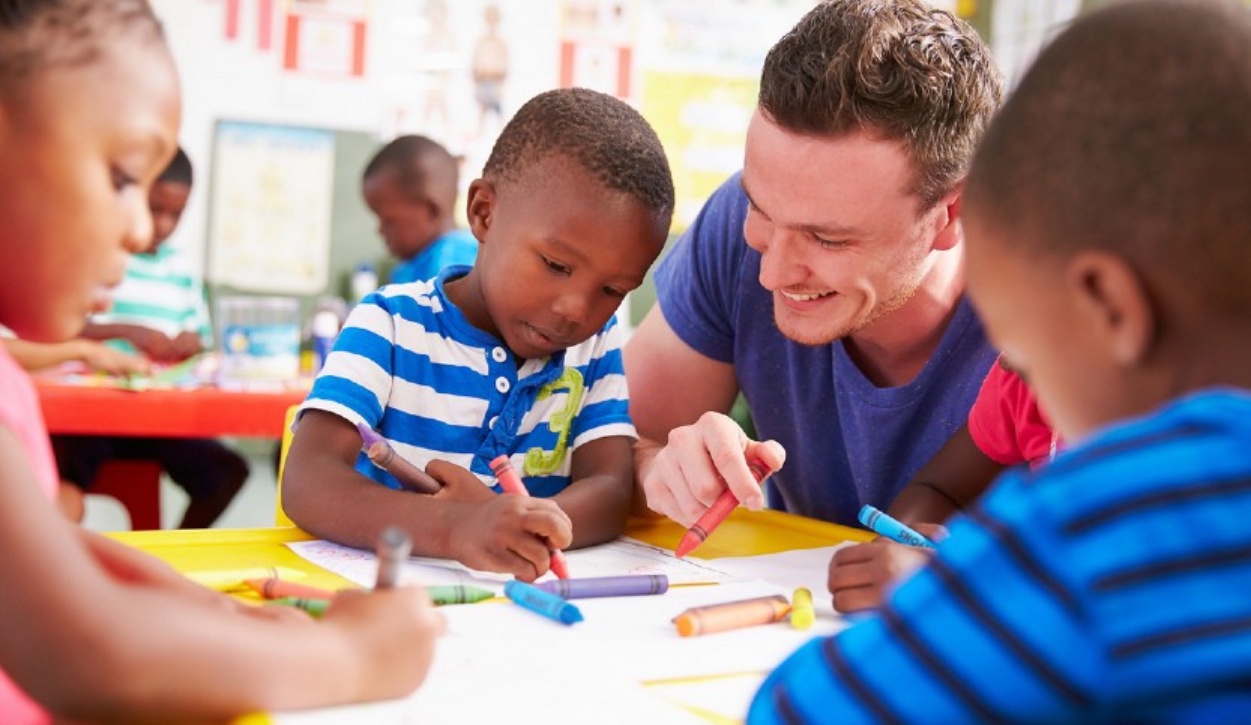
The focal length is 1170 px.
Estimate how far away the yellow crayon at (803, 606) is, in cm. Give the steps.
Edge pixels: (805, 587), (800, 630)
Real size ~ 2.9 cm
Size in the image = sqrt((805 - 800)**2 + (630 - 587)**2) = 43 px
Distance = focal length * real size / size in the image = 1170 * 2.9 / 43 = 78.9 cm
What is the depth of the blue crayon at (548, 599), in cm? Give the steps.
Edge pixels: (504, 586), (582, 620)
Real size ~ 5.7 cm
Size in the image = sqrt((582 - 504)**2 + (620 - 586)**2) = 85 px
Distance = focal length * real size / size in the image = 1170 * 5.7 / 85 = 78.5 cm
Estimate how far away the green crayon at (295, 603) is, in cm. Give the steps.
Edge pixels: (266, 601), (328, 606)
Real size ~ 3.8 cm
Size in the image = sqrt((328 - 266)**2 + (606 - 601)**2) = 62 px
Distance = focal length * real size / size in the image = 1170 * 3.8 / 62 = 71.7 cm
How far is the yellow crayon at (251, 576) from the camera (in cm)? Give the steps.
Edge pixels: (193, 581), (306, 573)
Real size ~ 8.0 cm
Size in the image = sqrt((306 - 193)**2 + (581 - 573)**2) = 113 px
Distance = focal length * real size / size in the image = 1170 * 8.0 / 113 = 82.8 cm
